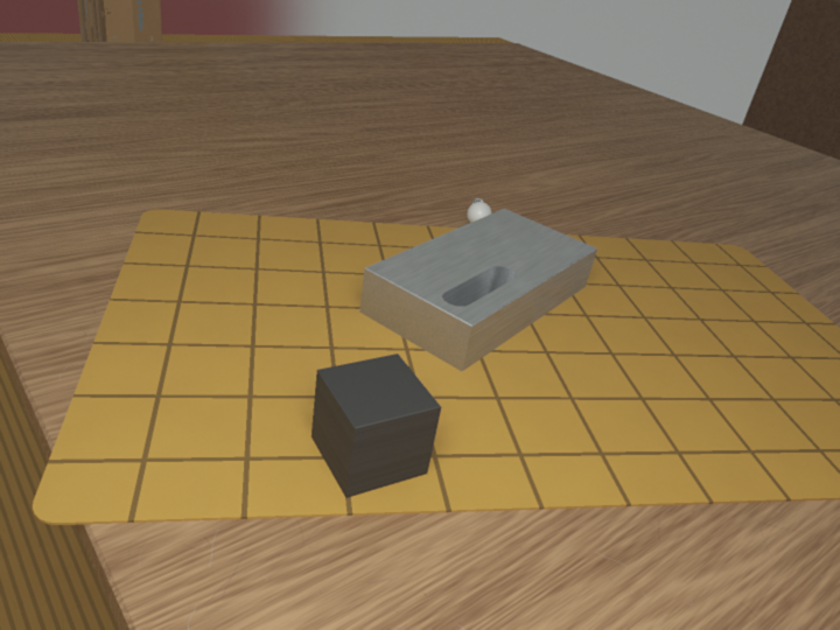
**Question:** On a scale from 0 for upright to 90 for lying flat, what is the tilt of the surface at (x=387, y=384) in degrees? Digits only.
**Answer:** 90

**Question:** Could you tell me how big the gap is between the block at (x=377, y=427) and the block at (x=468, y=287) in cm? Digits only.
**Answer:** 7

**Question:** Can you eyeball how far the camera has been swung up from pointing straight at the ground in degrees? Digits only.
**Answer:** 58

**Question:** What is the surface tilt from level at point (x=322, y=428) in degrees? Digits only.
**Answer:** 90

